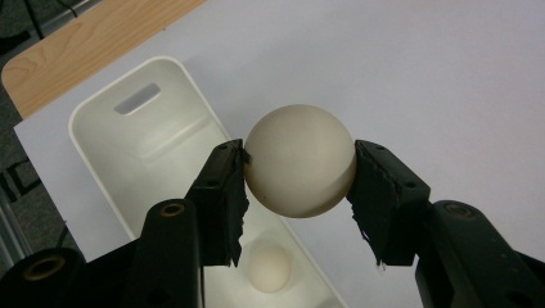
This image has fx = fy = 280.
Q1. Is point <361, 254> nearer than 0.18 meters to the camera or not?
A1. Nope.

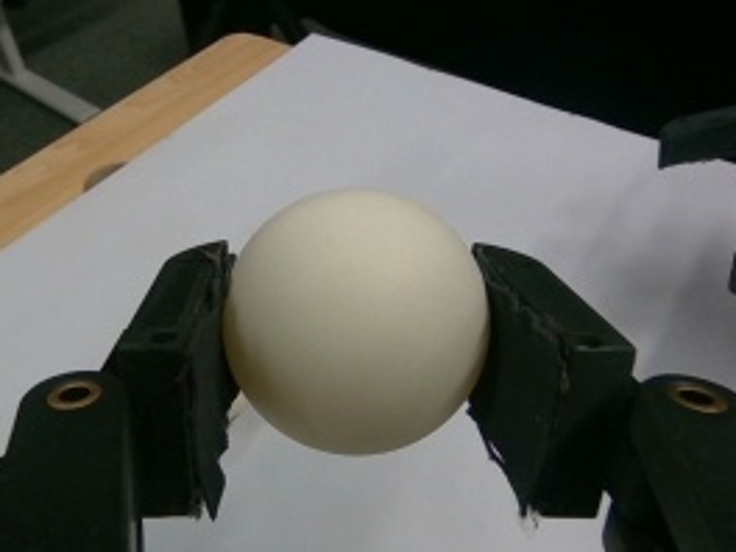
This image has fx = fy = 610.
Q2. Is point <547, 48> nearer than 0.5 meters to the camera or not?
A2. Nope.

